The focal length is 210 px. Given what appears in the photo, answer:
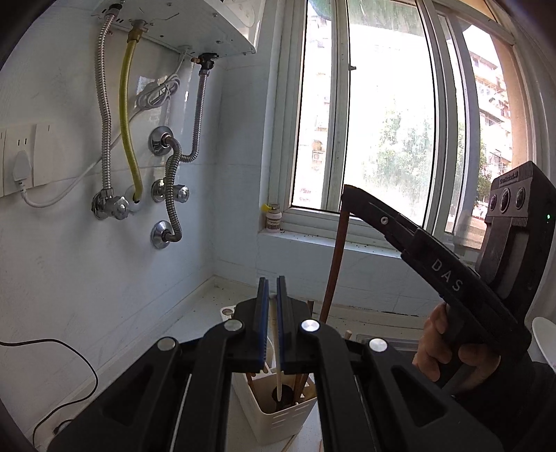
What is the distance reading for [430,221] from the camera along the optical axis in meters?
0.501

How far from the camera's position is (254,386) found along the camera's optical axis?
0.212m

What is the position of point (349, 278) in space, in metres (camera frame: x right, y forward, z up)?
(0.207, 0.559, -0.125)

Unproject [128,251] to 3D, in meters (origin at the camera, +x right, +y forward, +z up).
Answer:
(-0.289, 0.349, -0.036)

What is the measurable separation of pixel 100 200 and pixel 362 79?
2.411 feet

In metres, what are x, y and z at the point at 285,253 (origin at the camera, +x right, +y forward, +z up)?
(0.029, 0.597, -0.057)

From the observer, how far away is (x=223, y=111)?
530mm

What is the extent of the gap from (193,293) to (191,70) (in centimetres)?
60.7

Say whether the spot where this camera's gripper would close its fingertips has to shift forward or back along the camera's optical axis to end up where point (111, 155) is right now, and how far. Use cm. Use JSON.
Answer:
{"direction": "forward", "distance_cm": 13.4}

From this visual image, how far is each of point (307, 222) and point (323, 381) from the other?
22.85 inches

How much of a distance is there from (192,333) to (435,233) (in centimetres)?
71.9

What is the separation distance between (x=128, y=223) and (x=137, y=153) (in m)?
0.134

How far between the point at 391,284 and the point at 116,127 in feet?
2.370

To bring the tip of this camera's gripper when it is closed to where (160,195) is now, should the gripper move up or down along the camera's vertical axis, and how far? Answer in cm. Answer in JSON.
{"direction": "up", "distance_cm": 11.6}

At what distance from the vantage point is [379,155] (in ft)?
1.816

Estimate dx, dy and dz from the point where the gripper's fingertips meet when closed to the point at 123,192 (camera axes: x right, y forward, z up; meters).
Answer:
(-0.276, 0.182, 0.110)

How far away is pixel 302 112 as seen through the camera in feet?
1.858

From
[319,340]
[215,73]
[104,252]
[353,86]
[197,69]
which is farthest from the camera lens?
[353,86]

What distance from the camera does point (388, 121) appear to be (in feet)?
1.679

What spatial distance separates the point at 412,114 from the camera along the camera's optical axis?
47.2cm

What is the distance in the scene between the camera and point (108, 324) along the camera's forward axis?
0.300m

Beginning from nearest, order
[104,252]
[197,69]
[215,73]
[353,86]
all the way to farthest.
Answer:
[104,252], [197,69], [215,73], [353,86]

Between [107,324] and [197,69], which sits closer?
[107,324]

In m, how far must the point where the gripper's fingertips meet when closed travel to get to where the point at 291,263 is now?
0.473

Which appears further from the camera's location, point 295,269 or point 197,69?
point 295,269

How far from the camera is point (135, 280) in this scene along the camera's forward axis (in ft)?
1.226

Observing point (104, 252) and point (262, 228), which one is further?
point (262, 228)
